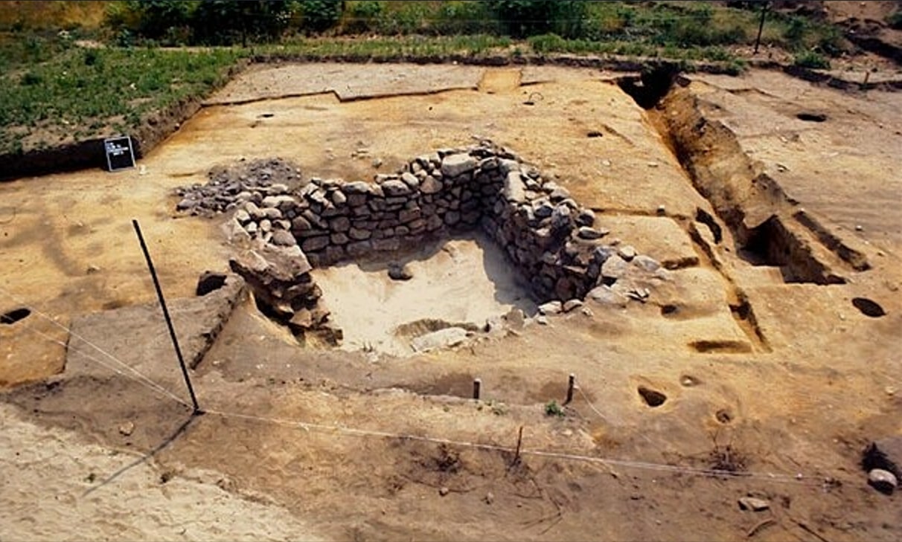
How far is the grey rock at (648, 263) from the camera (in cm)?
936.7
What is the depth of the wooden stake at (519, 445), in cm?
644.9
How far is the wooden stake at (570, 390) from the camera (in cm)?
721.9
